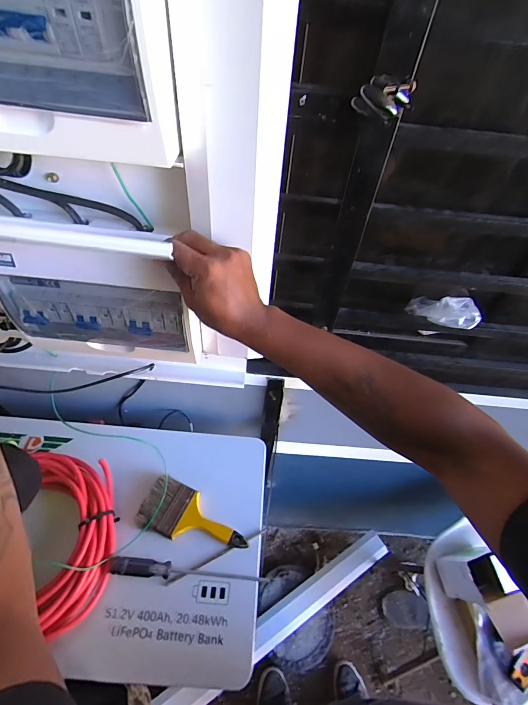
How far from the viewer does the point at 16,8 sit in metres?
0.235

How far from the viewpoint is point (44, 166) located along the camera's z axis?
39.3 cm

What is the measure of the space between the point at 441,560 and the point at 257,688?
0.717 meters

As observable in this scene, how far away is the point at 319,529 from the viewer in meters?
1.433

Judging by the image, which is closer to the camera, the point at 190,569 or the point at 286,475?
the point at 190,569

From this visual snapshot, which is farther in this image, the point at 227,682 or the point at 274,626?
the point at 274,626

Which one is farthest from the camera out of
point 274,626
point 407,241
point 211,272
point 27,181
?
point 274,626

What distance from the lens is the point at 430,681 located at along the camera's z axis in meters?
1.172

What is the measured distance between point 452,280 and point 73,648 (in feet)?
2.683

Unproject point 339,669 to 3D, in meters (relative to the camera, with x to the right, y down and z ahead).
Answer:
(0.254, 1.057, 1.168)

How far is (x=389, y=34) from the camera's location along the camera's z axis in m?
0.291

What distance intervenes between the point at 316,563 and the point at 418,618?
0.393 m

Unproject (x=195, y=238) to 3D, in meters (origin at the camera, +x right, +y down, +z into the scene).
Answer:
(-0.071, -0.120, 0.354)

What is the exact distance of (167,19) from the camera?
26.5cm

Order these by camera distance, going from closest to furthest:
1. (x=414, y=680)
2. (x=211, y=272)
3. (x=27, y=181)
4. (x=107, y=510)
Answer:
(x=211, y=272), (x=27, y=181), (x=107, y=510), (x=414, y=680)

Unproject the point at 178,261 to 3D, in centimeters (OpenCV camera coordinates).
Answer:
(-8.5, -9.1, 33.9)

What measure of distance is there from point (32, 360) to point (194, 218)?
0.468 m

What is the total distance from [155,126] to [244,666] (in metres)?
0.728

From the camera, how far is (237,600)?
0.596 meters

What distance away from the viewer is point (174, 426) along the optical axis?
0.862 metres

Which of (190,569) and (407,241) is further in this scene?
(190,569)

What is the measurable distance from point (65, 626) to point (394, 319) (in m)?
0.739

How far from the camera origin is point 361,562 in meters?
1.353
